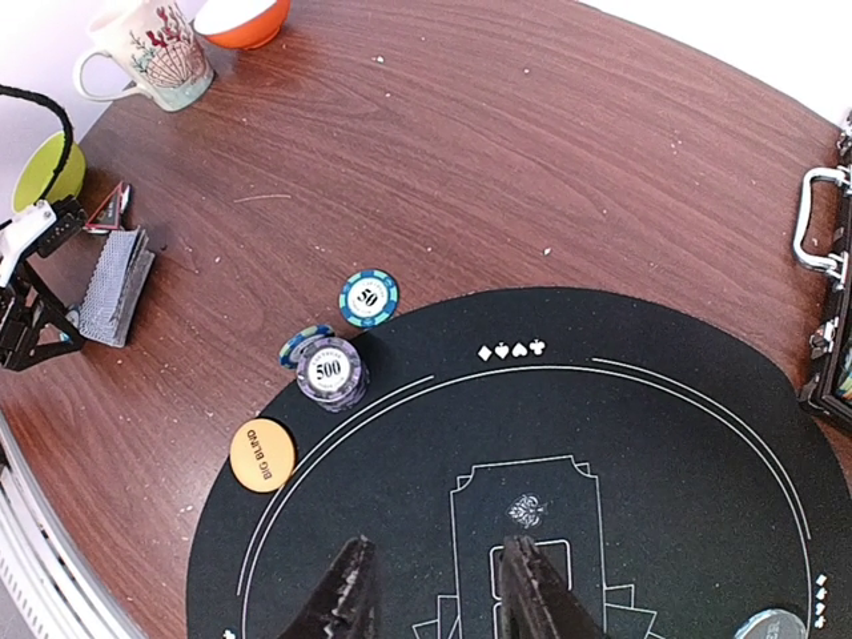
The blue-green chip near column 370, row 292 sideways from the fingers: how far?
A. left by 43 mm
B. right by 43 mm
A
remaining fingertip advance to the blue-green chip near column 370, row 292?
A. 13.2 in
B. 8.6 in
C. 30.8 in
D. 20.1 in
B
